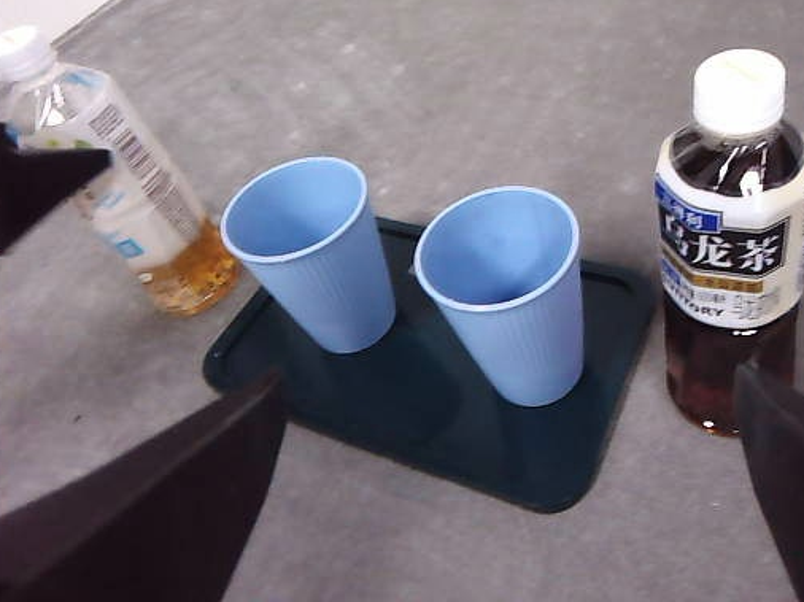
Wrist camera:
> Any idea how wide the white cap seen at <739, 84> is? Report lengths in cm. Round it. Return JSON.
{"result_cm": 3}
